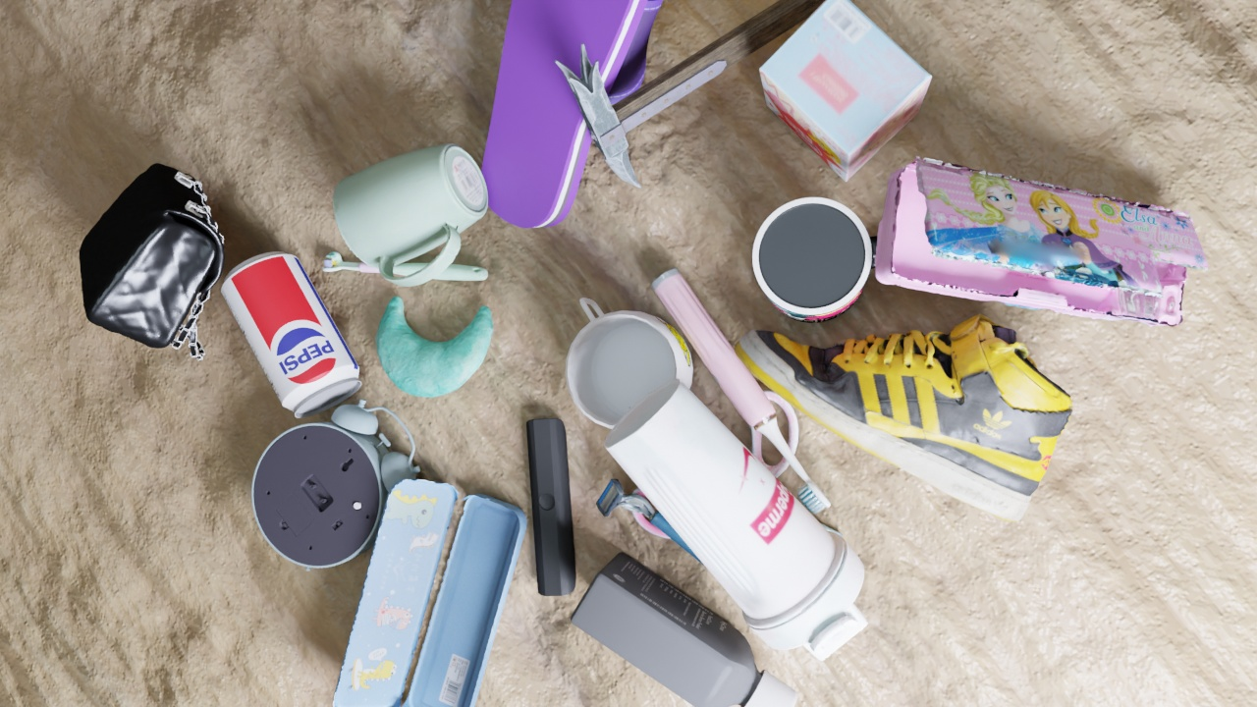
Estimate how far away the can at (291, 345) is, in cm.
77.7
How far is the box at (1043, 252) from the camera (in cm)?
60.5
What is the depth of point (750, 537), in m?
0.598
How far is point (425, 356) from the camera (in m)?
0.755
